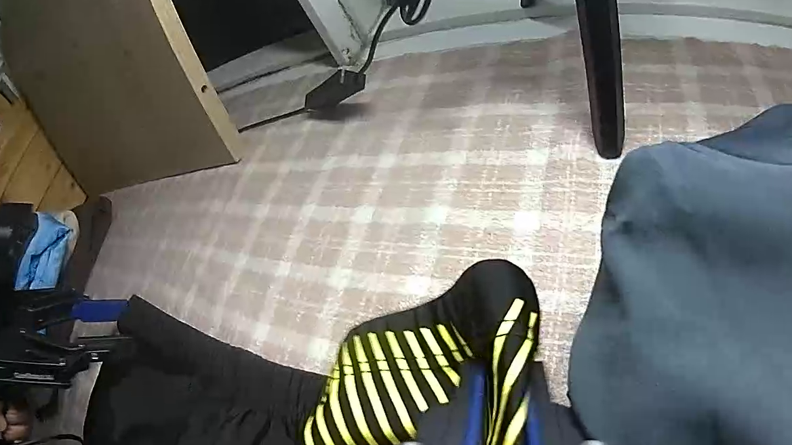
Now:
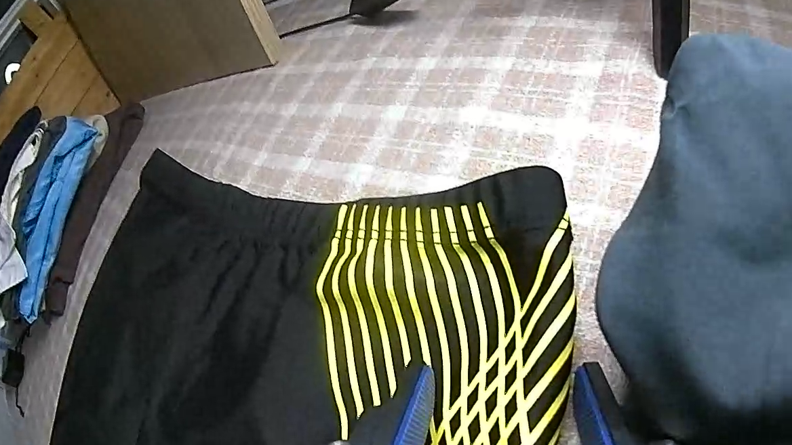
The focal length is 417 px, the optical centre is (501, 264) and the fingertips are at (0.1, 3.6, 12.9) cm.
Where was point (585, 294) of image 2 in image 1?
[556, 371]
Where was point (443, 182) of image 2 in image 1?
[419, 282]
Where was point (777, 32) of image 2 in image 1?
[706, 88]
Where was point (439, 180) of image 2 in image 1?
[414, 280]
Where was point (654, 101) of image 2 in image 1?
[598, 183]
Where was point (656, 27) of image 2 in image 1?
[594, 111]
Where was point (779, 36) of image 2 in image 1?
[708, 92]
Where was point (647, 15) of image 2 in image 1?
[584, 95]
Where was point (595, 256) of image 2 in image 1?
[560, 337]
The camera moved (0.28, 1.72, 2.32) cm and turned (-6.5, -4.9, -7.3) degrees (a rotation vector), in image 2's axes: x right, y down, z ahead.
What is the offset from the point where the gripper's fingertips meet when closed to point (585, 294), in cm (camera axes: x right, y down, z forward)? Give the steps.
Same point in image 1: (556, 371)
Lens distortion: too large to triangulate
Estimated depth: about 13.8 cm
Right of the camera = (x - centre x) * depth / focal length = (585 - 501) * 13.8 / 417 = 2.8 cm
Down from the camera = (y - centre y) * depth / focal length = (294 - 264) * 13.8 / 417 = 1.0 cm
From the fingertips = (right, down, depth) - fingertips = (2.8, 1.0, 13.8) - (0.1, 3.6, 12.9) = (2.7, -2.6, 0.9) cm
Between the fingers? no
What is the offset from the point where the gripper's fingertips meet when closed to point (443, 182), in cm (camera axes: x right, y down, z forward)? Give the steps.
Same point in image 1: (419, 282)
Lens distortion: small
With the camera's turn undone = (419, 282) rotated by (6.5, 4.9, 7.3) degrees = (457, 227)
Parallax in y = 227 - 182 = 45 px
Pixels from centre = 227 - 264 = -37 px
Depth = (focal length * move down - pixels from centre * move ahead) / parallax = (417 * 1.72 - (-37) * 2.32) / 45 = (717.24 - (-85.84)) / 45 = 803.08 / 45 = 17.8 cm
Right of the camera = (x - centre x) * depth / focal length = (443 - 501) * 17.8 / 417 = -2.5 cm
Down from the camera = (y - centre y) * depth / focal length = (182 - 264) * 17.8 / 417 = -3.5 cm
From the fingertips = (right, down, depth) - fingertips = (-2.5, -3.5, 17.8) - (0.1, 3.6, 12.9) = (-2.6, -7.1, 4.9) cm
Between the fingers? no
